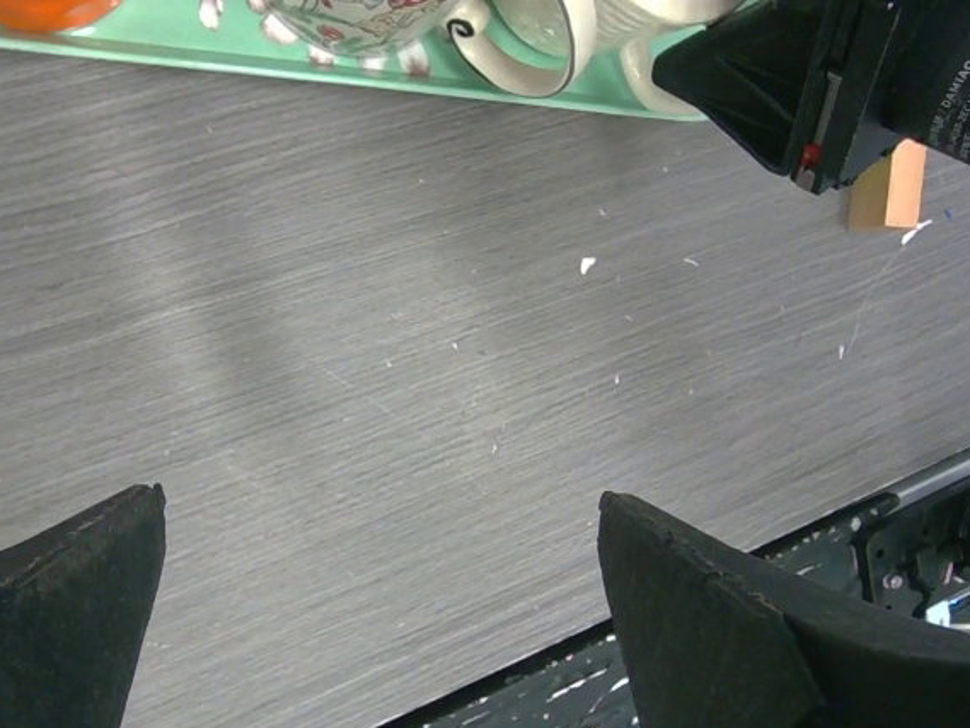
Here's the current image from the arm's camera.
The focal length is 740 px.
Question: Suppose the mug seen at (348, 33) and the handle seen at (525, 80) swapped positions. From the camera's view, which side of the handle seen at (525, 80) would the mug seen at (348, 33) sit on, left or right?
Answer: right

Question: Held up as a printed transparency and seen from its reverse side, which side of the handle seen at (525, 80) would the mug seen at (348, 33) be on, right or left?
Answer: right

